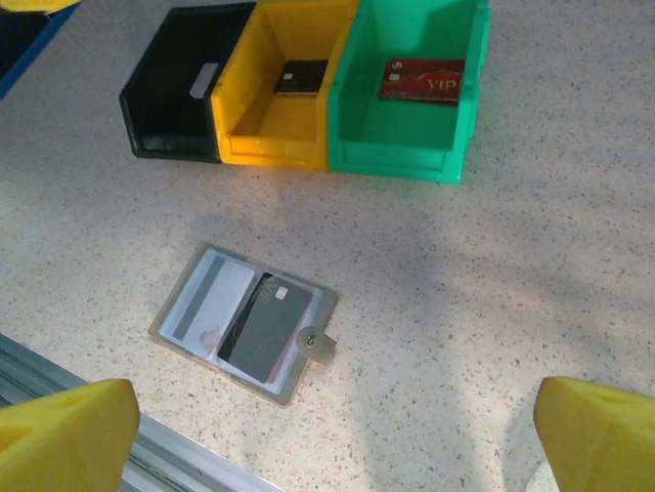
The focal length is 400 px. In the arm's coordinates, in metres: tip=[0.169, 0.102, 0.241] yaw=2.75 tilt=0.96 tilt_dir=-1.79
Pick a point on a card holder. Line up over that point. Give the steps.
Card holder: pixel (205, 308)
Where the gripper would land: (410, 437)
Offset right in the image: about -0.177 m
Offset up in the image: about 0.112 m
Image right, in the arm's axes = (cos(yaw), sin(yaw)) = (cos(2.75), sin(2.75)) = (-0.924, 0.382)
Image up, in the arm's axes = (-sin(yaw), cos(yaw)) = (-0.382, -0.924)
Move = offset right * image right + offset up * image up = -0.177 * (-0.924, 0.382) + 0.112 * (-0.382, -0.924) = (0.121, -0.171) m
Target = tip + move = (0.169, 0.102) + (0.121, -0.171) = (0.290, -0.069) m
Length of the move = sqrt(0.121^2 + (-0.171)^2) = 0.209 m
Lined up already (within 0.02 m)? 0.209 >= 0.02, so no
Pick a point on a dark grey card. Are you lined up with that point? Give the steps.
Dark grey card: pixel (268, 326)
Where the gripper would land: (410, 437)
Offset right in the image: about -0.111 m
Offset up in the image: about 0.089 m
Image right, in the arm's axes = (cos(yaw), sin(yaw)) = (cos(2.75), sin(2.75)) = (-0.924, 0.382)
Image up, in the arm's axes = (-sin(yaw), cos(yaw)) = (-0.382, -0.924)
Move = offset right * image right + offset up * image up = -0.111 * (-0.924, 0.382) + 0.089 * (-0.382, -0.924) = (0.069, -0.125) m
Target = tip + move = (0.169, 0.102) + (0.069, -0.125) = (0.238, -0.023) m
Length of the move = sqrt(0.069^2 + (-0.125)^2) = 0.143 m
Lined up (within 0.02 m)? 0.143 >= 0.02, so no
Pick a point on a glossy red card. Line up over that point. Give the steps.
Glossy red card: pixel (422, 80)
Where the gripper would land: (410, 437)
Offset right in the image: about 0.046 m
Offset up in the image: about 0.341 m
Image right, in the arm's axes = (cos(yaw), sin(yaw)) = (cos(2.75), sin(2.75)) = (-0.924, 0.382)
Image up, in the arm's axes = (-sin(yaw), cos(yaw)) = (-0.382, -0.924)
Move = offset right * image right + offset up * image up = 0.046 * (-0.924, 0.382) + 0.341 * (-0.382, -0.924) = (-0.173, -0.298) m
Target = tip + move = (0.169, 0.102) + (-0.173, -0.298) = (-0.004, -0.196) m
Length of the move = sqrt((-0.173)^2 + (-0.298)^2) = 0.345 m
Lined up already (within 0.02 m)? 0.345 >= 0.02, so no
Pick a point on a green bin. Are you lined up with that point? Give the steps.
Green bin: pixel (394, 154)
Where the gripper would land: (410, 437)
Offset right in the image: about 0.011 m (measured in the arm's xy plane; from this camera angle, the point appears left of the landing spot)
Offset up in the image: about 0.223 m
Image right, in the arm's axes = (cos(yaw), sin(yaw)) = (cos(2.75), sin(2.75)) = (-0.924, 0.382)
Image up, in the arm's axes = (-sin(yaw), cos(yaw)) = (-0.382, -0.924)
Move = offset right * image right + offset up * image up = 0.011 * (-0.924, 0.382) + 0.223 * (-0.382, -0.924) = (-0.095, -0.202) m
Target = tip + move = (0.169, 0.102) + (-0.095, -0.202) = (0.074, -0.100) m
Length of the move = sqrt((-0.095)^2 + (-0.202)^2) = 0.223 m
Lined up (within 0.02 m)? 0.223 >= 0.02, so no
